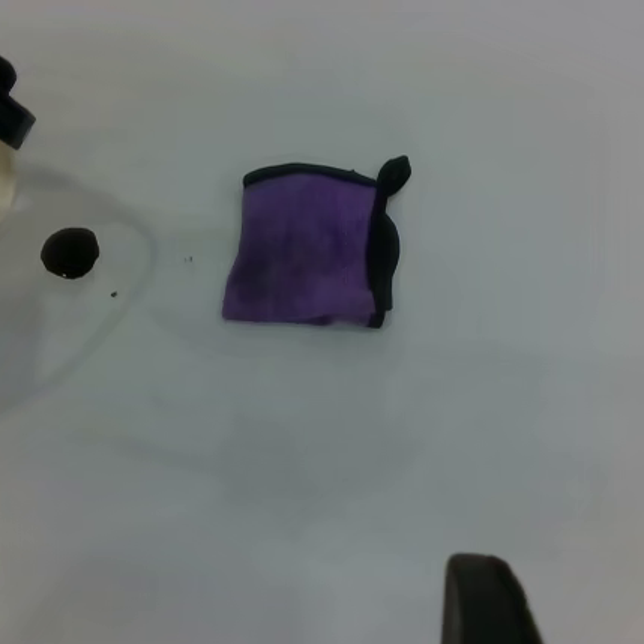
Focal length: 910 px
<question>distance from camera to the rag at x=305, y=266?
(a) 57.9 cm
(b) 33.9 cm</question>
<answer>(a) 57.9 cm</answer>
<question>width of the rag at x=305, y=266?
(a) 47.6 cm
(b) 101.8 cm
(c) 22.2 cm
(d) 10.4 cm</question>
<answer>(d) 10.4 cm</answer>
